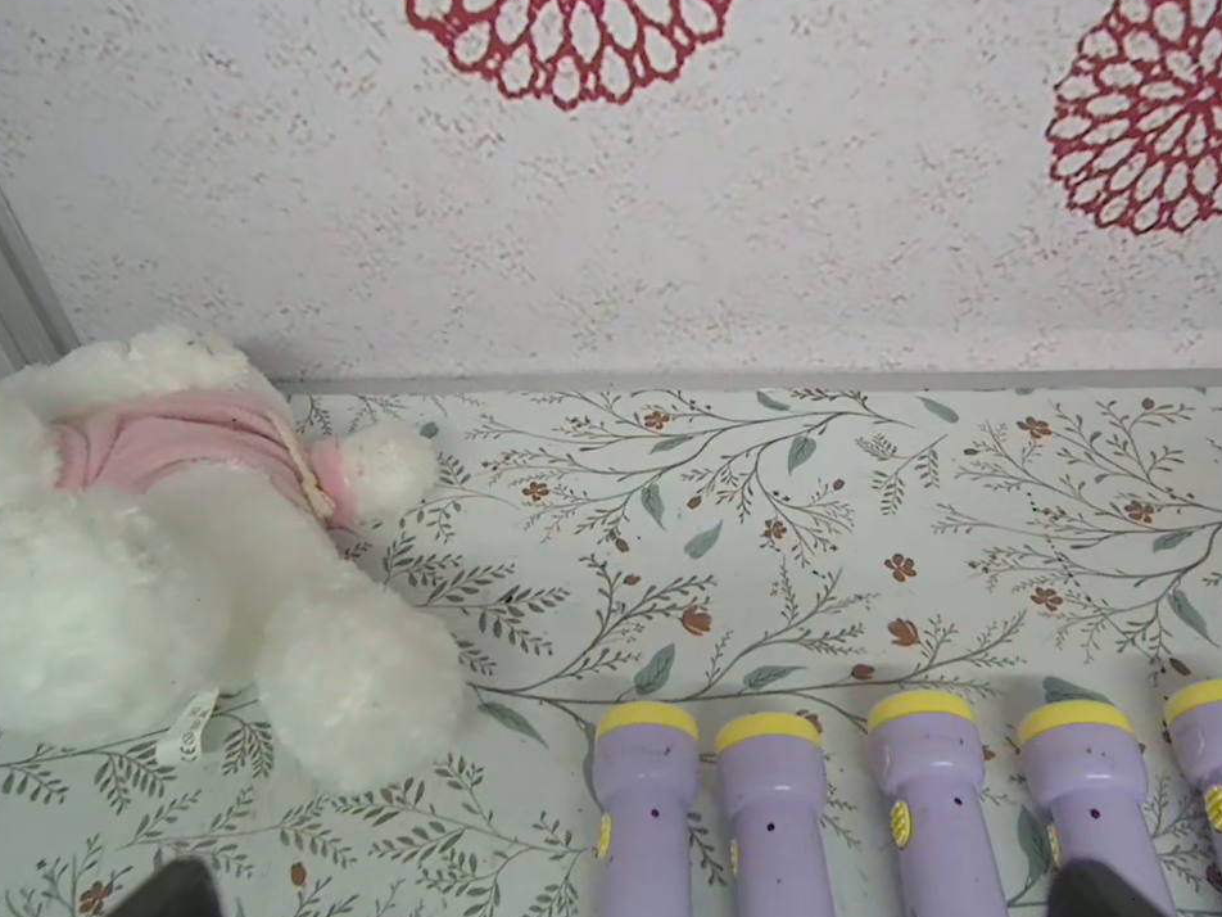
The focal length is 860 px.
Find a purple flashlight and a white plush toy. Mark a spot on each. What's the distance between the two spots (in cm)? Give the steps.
Purple flashlight: pixel (922, 730), depth ≈ 35.8 cm
White plush toy: pixel (159, 579), depth ≈ 27.9 cm
Gap across the image ≈ 28.0 cm
Depth gap = 35.8 - 27.9 = 7.9 cm
Total distance = sqrt(gap across the image^2 + depth gap^2) = sqrt(28.0^2 + 7.9^2) = 29.1 cm
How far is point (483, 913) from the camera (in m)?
0.354
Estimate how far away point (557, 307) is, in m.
0.581
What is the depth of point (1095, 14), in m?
0.454
